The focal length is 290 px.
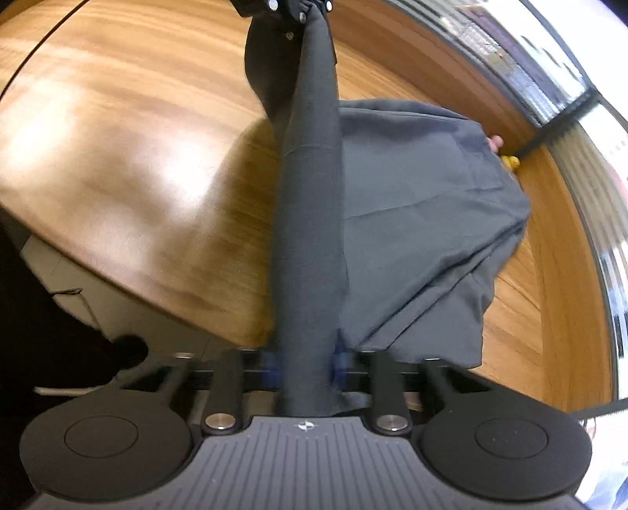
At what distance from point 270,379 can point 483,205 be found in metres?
0.319

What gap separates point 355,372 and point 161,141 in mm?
220

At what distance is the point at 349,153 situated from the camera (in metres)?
0.243

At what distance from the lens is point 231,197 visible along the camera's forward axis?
20.6 centimetres

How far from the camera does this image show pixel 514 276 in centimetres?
34.0

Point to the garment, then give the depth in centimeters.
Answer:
(412, 204), 25.0 centimeters

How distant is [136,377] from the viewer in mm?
67

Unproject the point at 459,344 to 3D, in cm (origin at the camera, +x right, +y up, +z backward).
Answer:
(13.1, -6.8, -21.6)

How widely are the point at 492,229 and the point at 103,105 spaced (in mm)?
427

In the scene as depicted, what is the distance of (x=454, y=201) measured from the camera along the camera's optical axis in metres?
0.280

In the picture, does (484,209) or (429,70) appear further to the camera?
(429,70)

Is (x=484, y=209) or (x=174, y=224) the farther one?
(x=484, y=209)

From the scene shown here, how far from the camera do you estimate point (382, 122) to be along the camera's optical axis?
25.7cm

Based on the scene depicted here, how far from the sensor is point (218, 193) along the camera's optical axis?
20.2cm

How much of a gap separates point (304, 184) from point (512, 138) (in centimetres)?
63.9

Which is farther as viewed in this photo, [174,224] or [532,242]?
[532,242]

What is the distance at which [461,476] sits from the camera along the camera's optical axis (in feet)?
0.113

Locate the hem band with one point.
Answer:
[309, 235]

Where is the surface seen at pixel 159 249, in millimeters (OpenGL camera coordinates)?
(-96, 10, -169)
